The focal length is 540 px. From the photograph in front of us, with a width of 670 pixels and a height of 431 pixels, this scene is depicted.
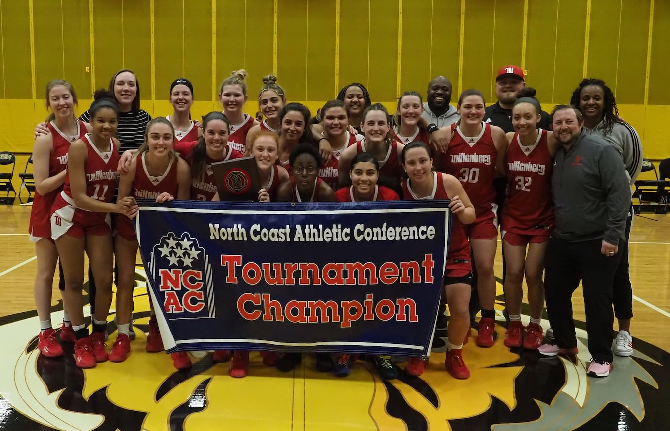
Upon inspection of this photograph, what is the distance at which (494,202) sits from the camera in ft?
13.0

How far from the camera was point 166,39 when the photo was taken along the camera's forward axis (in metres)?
12.3

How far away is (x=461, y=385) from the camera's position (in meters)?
3.26

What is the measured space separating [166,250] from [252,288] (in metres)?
0.56

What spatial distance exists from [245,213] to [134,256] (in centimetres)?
91

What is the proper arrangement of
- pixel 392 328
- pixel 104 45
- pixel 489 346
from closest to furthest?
pixel 392 328 < pixel 489 346 < pixel 104 45

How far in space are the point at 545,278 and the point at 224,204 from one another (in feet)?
7.02

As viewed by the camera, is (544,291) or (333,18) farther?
(333,18)

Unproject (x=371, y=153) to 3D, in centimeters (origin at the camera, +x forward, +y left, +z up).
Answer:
(355, -24, 41)

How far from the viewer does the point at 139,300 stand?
16.0 ft

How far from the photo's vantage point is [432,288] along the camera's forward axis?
3204 millimetres

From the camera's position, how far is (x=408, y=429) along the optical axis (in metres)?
2.72

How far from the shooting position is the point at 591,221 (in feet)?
10.9

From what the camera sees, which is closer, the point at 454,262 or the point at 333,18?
the point at 454,262

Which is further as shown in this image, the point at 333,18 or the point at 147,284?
the point at 333,18

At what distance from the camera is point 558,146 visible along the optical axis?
3571mm

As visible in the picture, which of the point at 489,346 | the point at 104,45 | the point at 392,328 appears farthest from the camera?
the point at 104,45

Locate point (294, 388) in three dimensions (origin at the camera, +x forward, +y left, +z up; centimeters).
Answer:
(316, 23, -101)

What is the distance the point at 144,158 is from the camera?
3286 mm

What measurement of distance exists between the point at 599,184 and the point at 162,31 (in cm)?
1130

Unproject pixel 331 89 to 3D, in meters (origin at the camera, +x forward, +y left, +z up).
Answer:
(12.60, 0.08, 2.93)

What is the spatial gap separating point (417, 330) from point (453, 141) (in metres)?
1.33

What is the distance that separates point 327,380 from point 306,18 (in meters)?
10.7
